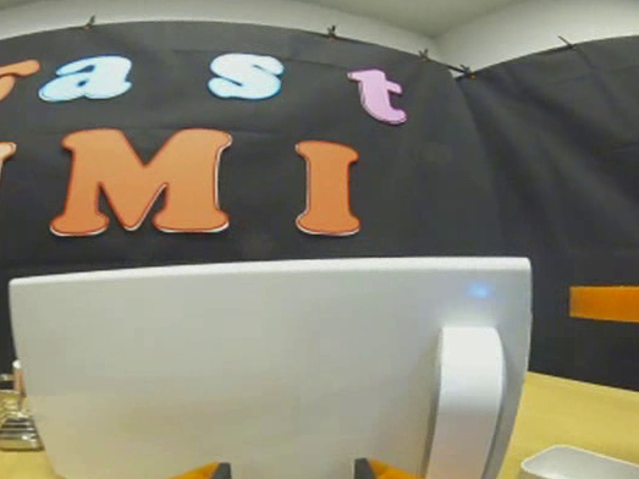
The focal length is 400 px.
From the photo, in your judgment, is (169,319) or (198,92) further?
(198,92)

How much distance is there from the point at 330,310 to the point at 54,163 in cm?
81.9

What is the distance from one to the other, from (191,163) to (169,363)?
723mm

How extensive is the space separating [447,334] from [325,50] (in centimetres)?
107.0

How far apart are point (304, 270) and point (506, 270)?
0.086 metres

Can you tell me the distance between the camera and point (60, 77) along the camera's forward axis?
74.5cm

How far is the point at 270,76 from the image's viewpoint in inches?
36.86

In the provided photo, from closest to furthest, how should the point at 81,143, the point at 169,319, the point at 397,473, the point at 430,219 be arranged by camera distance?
the point at 397,473
the point at 169,319
the point at 81,143
the point at 430,219

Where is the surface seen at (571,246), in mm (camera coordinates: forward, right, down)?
(865, 651, -17)

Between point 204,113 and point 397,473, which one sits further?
point 204,113

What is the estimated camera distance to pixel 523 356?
0.467 ft

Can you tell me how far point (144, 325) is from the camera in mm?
194

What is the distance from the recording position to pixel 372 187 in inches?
37.59

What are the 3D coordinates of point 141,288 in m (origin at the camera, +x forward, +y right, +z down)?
(0.195, -0.097, 0.028)

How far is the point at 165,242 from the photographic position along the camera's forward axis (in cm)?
79.4

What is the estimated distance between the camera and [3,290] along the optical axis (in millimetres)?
631

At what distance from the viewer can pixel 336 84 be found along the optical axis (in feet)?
3.198

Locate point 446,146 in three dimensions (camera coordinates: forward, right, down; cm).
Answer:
(109.8, 37.7, -32.8)

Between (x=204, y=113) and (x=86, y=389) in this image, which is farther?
(x=204, y=113)

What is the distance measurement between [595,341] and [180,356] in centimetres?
100.9

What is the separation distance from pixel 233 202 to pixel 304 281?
0.714m

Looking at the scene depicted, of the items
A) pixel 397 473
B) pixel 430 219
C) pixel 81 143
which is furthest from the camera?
pixel 430 219

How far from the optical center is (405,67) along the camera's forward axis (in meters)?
1.069
